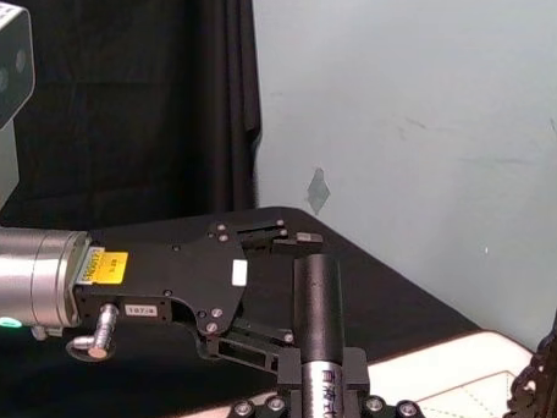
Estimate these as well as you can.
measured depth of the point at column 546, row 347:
28.6 centimetres
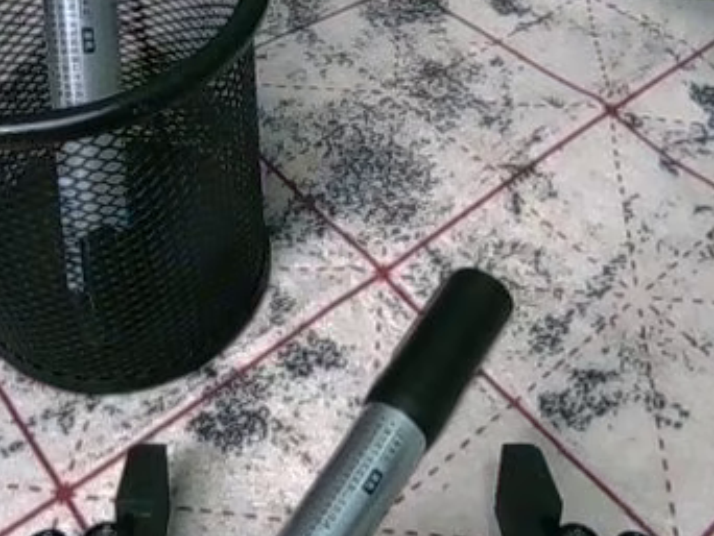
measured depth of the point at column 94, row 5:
17.4 centimetres
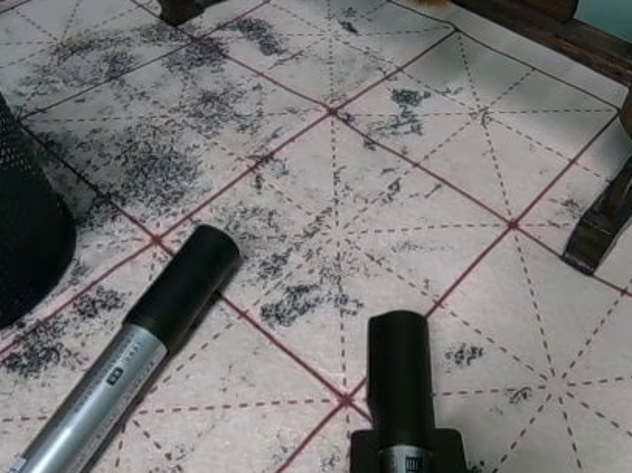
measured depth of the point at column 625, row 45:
22.0 centimetres
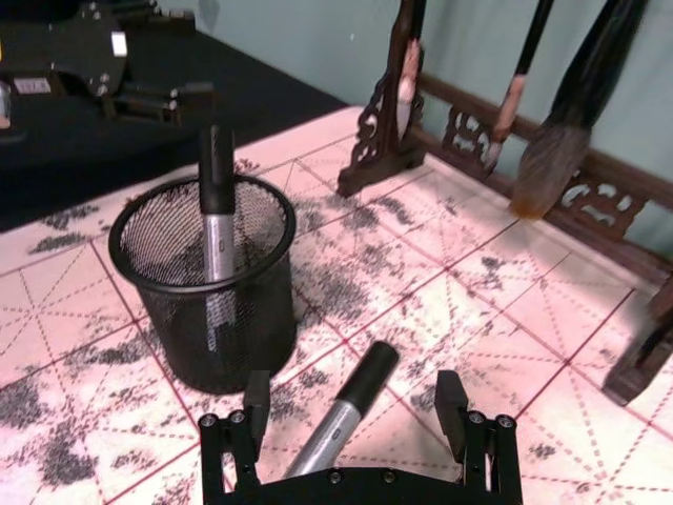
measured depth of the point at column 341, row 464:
21.9 centimetres
